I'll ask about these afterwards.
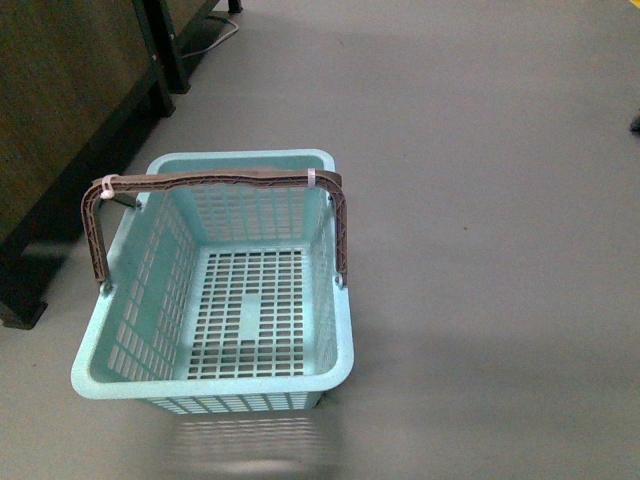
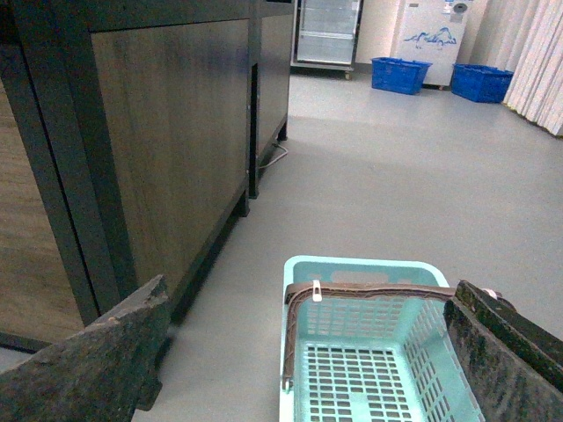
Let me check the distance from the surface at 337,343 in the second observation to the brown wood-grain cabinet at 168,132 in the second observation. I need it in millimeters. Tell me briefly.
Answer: ~512 millimeters
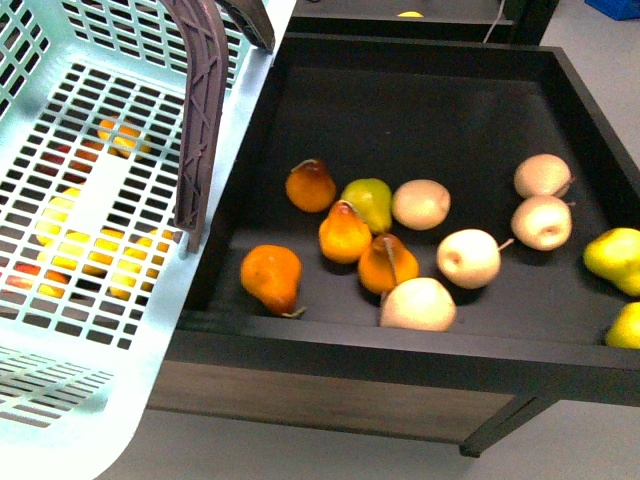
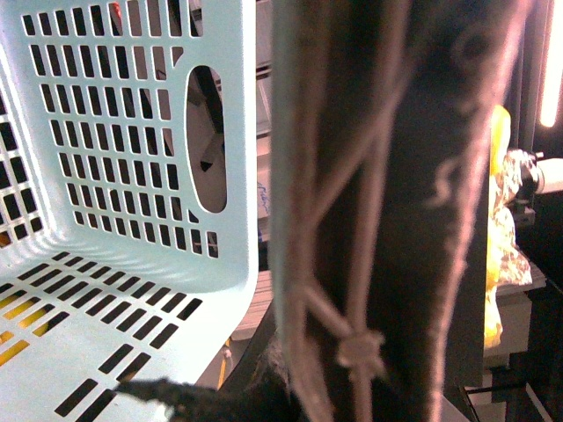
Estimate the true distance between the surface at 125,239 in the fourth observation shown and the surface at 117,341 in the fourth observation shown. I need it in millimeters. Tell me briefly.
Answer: 102 millimeters or so.
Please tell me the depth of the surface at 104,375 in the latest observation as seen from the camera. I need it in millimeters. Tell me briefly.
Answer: Looks like 214 millimeters.
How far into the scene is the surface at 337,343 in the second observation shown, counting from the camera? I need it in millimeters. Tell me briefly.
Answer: 711 millimeters from the camera.
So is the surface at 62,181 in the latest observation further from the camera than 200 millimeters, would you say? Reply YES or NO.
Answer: YES
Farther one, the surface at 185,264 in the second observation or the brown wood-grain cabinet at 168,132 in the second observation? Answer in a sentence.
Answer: The surface at 185,264 in the second observation is further away.
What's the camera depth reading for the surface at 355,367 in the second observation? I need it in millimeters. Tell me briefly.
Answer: 679 millimeters from the camera.
